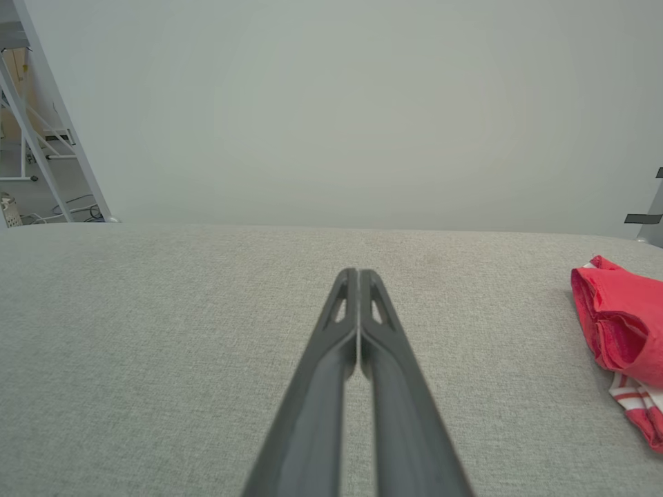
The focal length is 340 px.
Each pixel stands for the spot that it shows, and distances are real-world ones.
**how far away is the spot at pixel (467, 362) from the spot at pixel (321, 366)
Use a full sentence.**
The estimated distance from the spot at pixel (467, 362) to the spot at pixel (321, 366) is 22.4 centimetres.

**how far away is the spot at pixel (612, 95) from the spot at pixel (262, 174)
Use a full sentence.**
The estimated distance from the spot at pixel (612, 95) to the spot at pixel (262, 174) is 63.4 centimetres.

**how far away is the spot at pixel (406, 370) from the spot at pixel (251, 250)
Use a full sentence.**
The estimated distance from the spot at pixel (406, 370) to the spot at pixel (251, 250) is 37.6 centimetres.

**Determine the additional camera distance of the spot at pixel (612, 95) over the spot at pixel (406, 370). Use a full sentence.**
Relative to the camera, the spot at pixel (612, 95) is deeper than the spot at pixel (406, 370) by 44.4 centimetres.

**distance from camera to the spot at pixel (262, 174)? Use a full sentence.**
The z-distance from the camera to the spot at pixel (262, 174) is 71.1 centimetres.

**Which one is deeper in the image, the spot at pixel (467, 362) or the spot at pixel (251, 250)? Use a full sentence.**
In terms of distance to the camera, between the spot at pixel (251, 250) and the spot at pixel (467, 362) the larger belongs to the spot at pixel (251, 250).

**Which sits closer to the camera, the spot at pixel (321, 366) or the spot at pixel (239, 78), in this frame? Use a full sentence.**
Of the spot at pixel (321, 366) and the spot at pixel (239, 78), nearest the camera position is the spot at pixel (321, 366).

